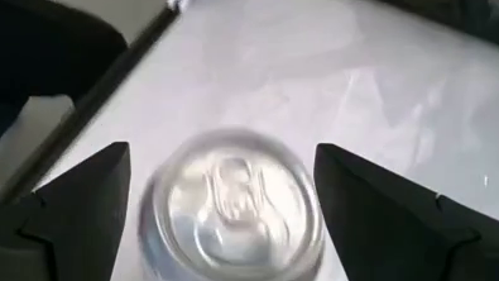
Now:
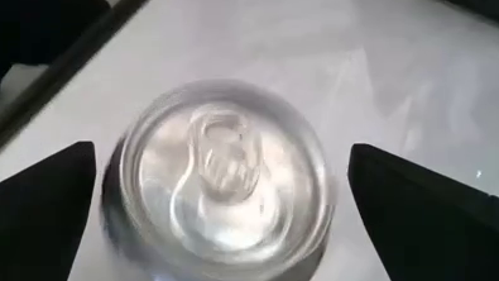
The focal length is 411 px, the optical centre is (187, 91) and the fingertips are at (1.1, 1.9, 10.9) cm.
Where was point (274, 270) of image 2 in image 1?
[279, 280]
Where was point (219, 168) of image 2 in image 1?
[231, 202]
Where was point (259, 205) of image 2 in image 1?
[265, 229]
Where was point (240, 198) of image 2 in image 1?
[250, 224]
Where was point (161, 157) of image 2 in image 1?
[185, 193]
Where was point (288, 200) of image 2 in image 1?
[288, 223]
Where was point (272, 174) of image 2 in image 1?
[273, 202]
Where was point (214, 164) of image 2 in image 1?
[227, 198]
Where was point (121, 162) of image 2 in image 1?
[154, 197]
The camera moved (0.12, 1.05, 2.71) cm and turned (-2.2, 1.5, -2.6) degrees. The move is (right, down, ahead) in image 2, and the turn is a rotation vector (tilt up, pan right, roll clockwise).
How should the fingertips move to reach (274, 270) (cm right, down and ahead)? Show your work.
Match in image 1: (279, 280)
Lens distortion: small
Corrected for the turn = (279, 280) rotated by (2.2, -1.5, 2.6) degrees = (258, 264)
Parallax in x = 258 − 274 = -16 px
Pixels from centre = 258 − 187 = 71 px
Depth = (focal length × move right − pixels from centre × move ahead) ÷ parallax = (411 × 0.12 − 71 × 2.71) ÷ (-16) = (49.32 − 192.41) ÷ (-16) = -143.09 ÷ (-16) = 8.9 cm
Right of the camera = (x − centre x) × depth ÷ focal length = (274 − 187) × 8.9 ÷ 411 = 1.9 cm
Down from the camera = (y − centre y) × depth ÷ focal length = (270 − 91) × 8.9 ÷ 411 = 3.9 cm
From the fingertips = (right, down, depth) − fingertips = (1.9, 3.9, 8.9) − (1.1, 1.9, 10.9) = (0.8, 2.0, -2.0) cm
Would the fingertips close on that exact spot? maybe
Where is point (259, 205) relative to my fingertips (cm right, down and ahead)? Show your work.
Match in image 1: (265, 229)
Lens distortion: small
Corrected for the turn = (265, 229) rotated by (2.2, -1.5, 2.6) degrees = (247, 214)
Parallax in x = 247 − 259 = -12 px
Pixels from centre = 247 − 187 = 60 px
Depth = (focal length × move right − pixels from centre × move ahead) ÷ parallax = (411 × 0.12 − 60 × 2.71) ÷ (-12) = (49.32 − 162.6) ÷ (-12) = -113.28 ÷ (-12) = 9.4 cm
Right of the camera = (x − centre x) × depth ÷ focal length = (259 − 187) × 9.4 ÷ 411 = 1.6 cm
Down from the camera = (y − centre y) × depth ÷ focal length = (205 − 91) × 9.4 ÷ 411 = 2.6 cm
From the fingertips = (right, down, depth) − fingertips = (1.6, 2.6, 9.4) − (1.1, 1.9, 10.9) = (0.5, 0.7, -1.5) cm
Would the fingertips close on that exact spot? yes
